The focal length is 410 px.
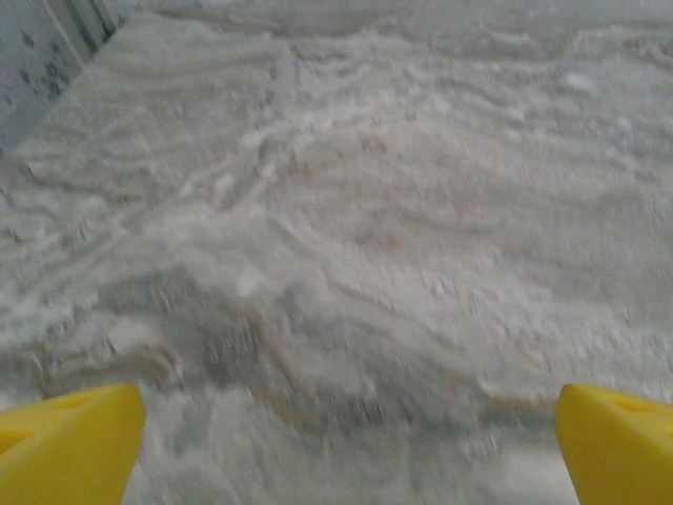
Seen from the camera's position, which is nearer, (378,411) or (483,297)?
(378,411)

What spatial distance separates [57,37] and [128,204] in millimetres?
286

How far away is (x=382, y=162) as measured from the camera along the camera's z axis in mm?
227

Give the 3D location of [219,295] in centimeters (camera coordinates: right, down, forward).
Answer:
(-5.4, 1.8, 18.2)

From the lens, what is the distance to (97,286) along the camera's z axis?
19.1 cm

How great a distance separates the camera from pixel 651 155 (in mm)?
211

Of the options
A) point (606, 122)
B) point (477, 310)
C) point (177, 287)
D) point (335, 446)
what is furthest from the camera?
point (606, 122)

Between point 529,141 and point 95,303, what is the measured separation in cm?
23.5

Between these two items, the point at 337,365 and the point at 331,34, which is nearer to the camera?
the point at 337,365

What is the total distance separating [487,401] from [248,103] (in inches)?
9.15

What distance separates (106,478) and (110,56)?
368 millimetres

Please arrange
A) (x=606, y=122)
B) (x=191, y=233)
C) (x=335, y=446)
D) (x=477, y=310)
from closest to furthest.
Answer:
(x=335, y=446) → (x=477, y=310) → (x=191, y=233) → (x=606, y=122)

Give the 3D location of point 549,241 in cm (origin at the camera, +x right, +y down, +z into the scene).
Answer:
(9.3, -0.5, 18.3)

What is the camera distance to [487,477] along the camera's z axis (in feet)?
0.422

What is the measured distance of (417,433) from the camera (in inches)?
5.46

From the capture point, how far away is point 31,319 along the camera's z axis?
0.183 metres

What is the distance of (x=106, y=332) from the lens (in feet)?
0.574

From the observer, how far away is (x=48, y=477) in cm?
6.5

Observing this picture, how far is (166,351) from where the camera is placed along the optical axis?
0.547ft

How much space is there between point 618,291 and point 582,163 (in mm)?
79

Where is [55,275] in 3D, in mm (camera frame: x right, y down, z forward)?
(-139, 11, 198)

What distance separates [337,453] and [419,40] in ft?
0.960
